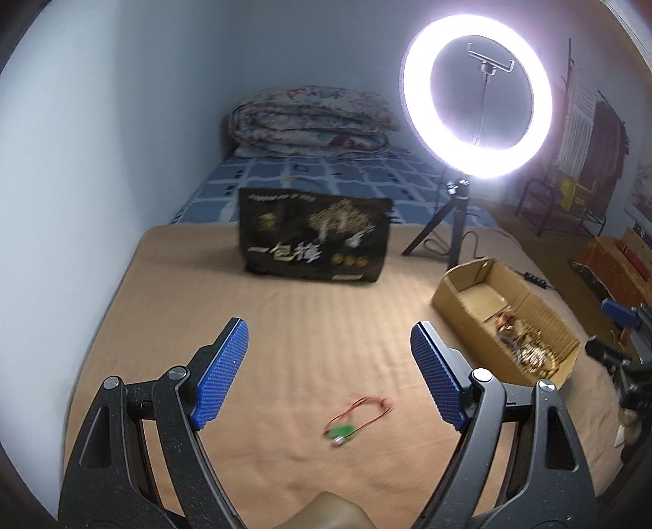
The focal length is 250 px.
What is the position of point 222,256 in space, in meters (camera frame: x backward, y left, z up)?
(-0.442, 0.197, 0.000)

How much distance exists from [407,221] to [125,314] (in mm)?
672

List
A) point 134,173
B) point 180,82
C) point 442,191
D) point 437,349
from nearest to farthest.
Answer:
point 437,349 < point 134,173 < point 180,82 < point 442,191

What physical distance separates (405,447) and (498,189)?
2248 mm

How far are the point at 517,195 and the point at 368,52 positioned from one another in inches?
70.65

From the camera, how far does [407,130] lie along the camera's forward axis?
1459 mm

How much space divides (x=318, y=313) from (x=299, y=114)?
2.890 ft

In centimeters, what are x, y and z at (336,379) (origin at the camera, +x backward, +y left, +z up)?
(-28.2, -1.1, -15.0)

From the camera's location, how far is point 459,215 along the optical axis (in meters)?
0.378

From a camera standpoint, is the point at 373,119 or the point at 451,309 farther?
the point at 373,119

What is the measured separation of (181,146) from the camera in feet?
1.905

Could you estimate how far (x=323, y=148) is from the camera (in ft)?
3.375

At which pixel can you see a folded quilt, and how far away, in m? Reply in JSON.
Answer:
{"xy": [309, 120], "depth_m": 0.946}

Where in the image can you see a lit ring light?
(476, 95)

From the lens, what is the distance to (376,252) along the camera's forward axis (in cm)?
39.2

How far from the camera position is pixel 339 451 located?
0.682 ft

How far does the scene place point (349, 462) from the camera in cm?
19.7

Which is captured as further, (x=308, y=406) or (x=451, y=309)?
(x=451, y=309)

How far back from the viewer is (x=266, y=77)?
3.539 ft

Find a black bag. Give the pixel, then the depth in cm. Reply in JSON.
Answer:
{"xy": [316, 240], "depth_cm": 39.1}
